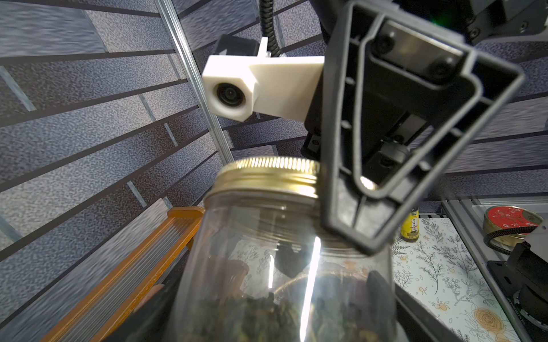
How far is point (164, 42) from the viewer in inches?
23.33

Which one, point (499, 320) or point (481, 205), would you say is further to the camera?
point (481, 205)

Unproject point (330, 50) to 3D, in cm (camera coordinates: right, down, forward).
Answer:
(2.0, -4.3, 7.3)

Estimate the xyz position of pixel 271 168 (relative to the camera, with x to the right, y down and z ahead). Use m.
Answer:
(-0.002, 0.000, 0.058)

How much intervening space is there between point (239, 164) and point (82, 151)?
1.696 ft

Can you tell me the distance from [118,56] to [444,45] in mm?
649

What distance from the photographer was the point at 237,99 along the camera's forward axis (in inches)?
4.83

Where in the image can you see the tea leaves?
[261, 313]

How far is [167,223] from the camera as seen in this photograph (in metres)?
0.40

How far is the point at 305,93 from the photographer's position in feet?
0.40

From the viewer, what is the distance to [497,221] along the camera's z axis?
46.7 centimetres

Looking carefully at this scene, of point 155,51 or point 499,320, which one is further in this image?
point 155,51

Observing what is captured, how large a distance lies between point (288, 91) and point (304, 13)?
0.49m

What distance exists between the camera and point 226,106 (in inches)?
4.98

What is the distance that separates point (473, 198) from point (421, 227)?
0.20 meters

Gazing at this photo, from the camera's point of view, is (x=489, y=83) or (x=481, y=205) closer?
(x=489, y=83)

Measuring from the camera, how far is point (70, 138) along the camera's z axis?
38.4 cm

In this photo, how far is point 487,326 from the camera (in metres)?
0.36
